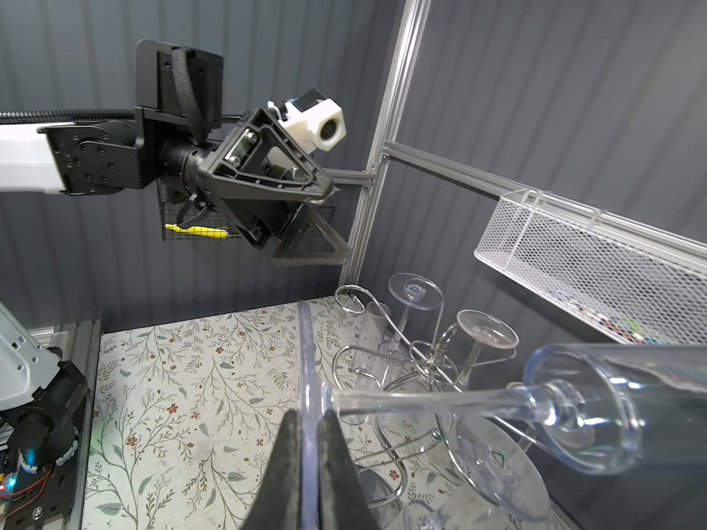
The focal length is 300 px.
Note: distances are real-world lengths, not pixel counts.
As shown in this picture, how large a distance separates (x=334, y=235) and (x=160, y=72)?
201 mm

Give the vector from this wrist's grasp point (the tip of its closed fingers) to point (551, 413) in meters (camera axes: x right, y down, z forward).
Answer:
(0.089, 0.004, 0.032)

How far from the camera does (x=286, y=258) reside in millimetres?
284

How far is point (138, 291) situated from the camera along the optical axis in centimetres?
67.3

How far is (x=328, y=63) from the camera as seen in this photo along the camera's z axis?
698mm

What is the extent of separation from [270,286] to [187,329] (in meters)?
0.269

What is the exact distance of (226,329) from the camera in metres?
0.740

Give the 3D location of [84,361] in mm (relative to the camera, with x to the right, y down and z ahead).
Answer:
(-559, 189, 547)

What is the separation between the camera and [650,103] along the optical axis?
1.590 ft

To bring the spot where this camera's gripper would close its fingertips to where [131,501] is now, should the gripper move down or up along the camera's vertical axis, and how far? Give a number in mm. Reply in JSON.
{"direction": "down", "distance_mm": 278}

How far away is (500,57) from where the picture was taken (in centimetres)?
63.4

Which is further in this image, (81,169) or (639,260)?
(639,260)

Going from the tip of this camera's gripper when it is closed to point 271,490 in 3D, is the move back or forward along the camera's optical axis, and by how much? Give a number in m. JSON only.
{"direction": "back", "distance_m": 0.035}

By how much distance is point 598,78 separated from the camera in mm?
523

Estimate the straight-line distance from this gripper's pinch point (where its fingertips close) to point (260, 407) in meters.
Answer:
0.570

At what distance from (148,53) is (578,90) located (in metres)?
0.636

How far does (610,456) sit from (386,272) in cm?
83.3

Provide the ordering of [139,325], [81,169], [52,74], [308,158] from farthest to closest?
[139,325]
[52,74]
[81,169]
[308,158]

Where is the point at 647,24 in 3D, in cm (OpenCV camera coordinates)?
(40.9, -31.9, 47.9)

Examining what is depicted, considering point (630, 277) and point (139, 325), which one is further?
point (139, 325)

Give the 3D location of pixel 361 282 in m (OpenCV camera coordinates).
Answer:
(0.018, 0.058, 1.055)

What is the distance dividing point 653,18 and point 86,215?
0.995 meters

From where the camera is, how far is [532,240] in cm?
50.4

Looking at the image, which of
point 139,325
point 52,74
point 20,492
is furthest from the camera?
point 139,325

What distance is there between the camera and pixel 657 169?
48.5 centimetres

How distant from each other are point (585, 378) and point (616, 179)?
20.83 inches

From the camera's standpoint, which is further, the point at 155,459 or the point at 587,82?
the point at 587,82
